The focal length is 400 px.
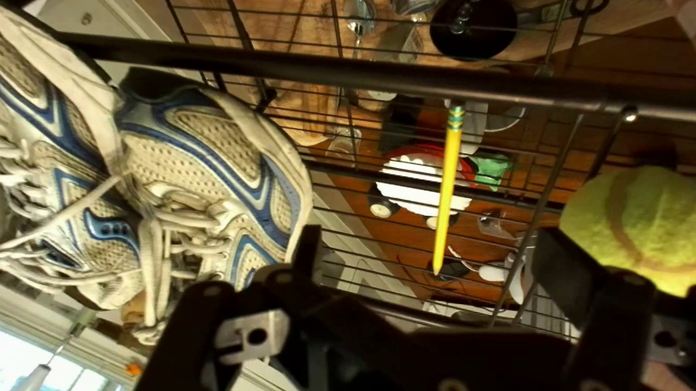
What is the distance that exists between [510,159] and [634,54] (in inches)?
7.73

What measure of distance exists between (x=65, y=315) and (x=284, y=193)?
1.914 m

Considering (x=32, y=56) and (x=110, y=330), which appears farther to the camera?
(x=110, y=330)

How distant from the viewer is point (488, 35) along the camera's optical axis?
444 millimetres

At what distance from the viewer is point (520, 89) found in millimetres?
173

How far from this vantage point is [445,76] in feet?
0.596

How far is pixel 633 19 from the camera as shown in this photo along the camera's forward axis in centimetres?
40.8

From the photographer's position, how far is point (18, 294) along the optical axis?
5.231 feet

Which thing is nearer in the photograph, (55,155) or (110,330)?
(55,155)

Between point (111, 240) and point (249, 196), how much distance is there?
0.138m

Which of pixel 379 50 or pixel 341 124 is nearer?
pixel 379 50

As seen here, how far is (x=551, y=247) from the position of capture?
0.146m

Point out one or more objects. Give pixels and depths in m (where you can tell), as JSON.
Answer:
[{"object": "tennis ball", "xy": [631, 223], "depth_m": 0.160}, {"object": "topmost shelf", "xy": [348, 73], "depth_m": 0.192}, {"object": "yellow pencil", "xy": [446, 179]}]

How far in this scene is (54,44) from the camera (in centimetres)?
21.0

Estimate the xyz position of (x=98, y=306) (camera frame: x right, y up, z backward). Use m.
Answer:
(-0.232, -0.100, -0.366)

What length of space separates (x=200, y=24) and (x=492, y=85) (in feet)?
1.733

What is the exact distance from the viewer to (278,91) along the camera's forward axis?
25.47 inches

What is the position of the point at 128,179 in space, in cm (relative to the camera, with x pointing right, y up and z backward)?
(-15.9, 1.3, -28.6)
